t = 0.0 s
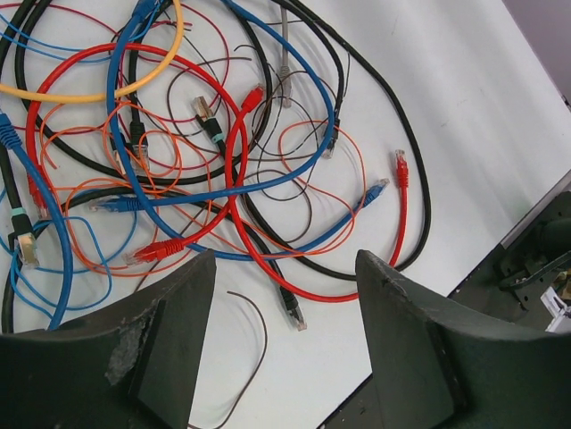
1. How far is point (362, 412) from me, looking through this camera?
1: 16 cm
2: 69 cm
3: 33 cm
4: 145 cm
3
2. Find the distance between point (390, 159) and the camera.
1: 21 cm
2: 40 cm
2
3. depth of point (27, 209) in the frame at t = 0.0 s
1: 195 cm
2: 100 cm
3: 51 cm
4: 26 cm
4
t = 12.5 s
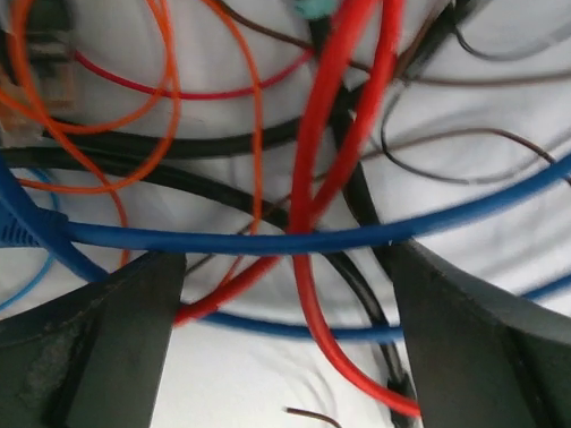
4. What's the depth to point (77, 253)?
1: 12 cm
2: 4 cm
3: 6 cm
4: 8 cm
1
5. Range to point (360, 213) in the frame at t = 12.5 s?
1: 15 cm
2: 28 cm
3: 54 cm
1
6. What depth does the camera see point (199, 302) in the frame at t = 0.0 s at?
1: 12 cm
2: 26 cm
1
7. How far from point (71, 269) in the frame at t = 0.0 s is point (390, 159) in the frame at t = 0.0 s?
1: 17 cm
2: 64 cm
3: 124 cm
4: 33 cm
4
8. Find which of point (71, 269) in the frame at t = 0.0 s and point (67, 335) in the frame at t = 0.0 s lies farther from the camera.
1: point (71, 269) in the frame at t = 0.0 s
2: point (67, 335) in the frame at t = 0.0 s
1
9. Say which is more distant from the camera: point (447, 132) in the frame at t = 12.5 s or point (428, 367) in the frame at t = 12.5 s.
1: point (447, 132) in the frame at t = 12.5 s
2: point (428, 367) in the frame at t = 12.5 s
1
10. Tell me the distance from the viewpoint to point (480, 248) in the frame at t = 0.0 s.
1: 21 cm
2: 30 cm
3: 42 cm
3
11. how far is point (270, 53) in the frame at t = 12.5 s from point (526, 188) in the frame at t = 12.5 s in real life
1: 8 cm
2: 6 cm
1
